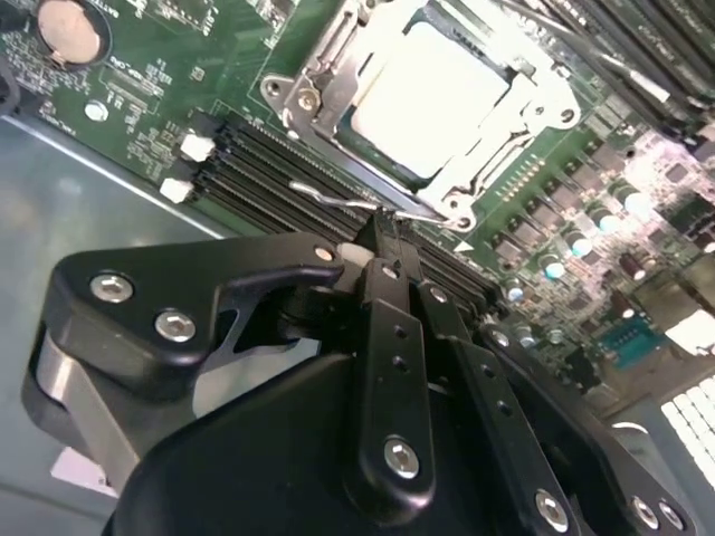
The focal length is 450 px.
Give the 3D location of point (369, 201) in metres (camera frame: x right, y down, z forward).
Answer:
(0.006, -0.027, 0.185)

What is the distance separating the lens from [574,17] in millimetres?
145

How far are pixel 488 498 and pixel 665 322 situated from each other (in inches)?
6.41

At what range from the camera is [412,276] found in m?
0.128

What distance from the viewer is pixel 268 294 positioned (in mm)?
104

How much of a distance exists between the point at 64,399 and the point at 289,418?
0.038m

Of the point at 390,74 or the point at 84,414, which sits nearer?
the point at 84,414

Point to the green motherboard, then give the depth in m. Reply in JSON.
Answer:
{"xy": [135, 101], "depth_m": 0.166}

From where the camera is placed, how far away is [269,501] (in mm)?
56

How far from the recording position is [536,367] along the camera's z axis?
11.2cm

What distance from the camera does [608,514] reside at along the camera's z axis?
3.06 inches

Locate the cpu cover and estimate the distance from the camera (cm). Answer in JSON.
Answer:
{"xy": [508, 146], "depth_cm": 16.6}

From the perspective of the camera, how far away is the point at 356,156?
0.564 ft

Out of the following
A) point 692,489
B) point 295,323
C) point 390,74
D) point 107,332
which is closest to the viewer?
point 107,332

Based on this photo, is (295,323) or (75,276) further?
(295,323)

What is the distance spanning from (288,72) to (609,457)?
0.149 m

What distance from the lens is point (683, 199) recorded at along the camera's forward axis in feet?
0.593

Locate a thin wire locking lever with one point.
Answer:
(330,200)

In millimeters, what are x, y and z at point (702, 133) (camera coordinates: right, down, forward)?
(120, -46, 152)
